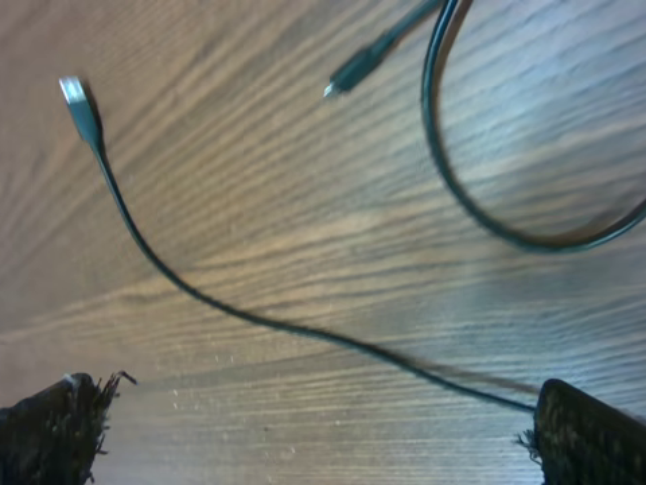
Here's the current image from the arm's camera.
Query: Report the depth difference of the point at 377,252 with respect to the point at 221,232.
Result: Roughly -42 millimetres
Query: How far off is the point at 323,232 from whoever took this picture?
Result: Roughly 240 millimetres
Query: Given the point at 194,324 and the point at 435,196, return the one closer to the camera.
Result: The point at 435,196
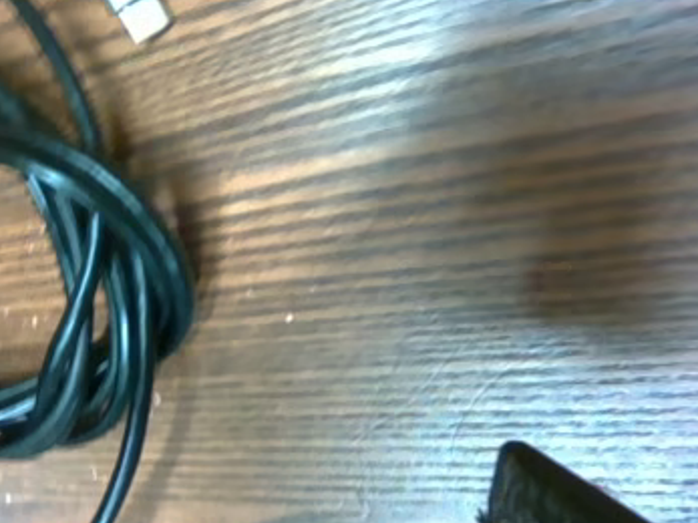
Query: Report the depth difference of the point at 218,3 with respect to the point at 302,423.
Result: Roughly -22 millimetres
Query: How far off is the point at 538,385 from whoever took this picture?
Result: Roughly 131 millimetres
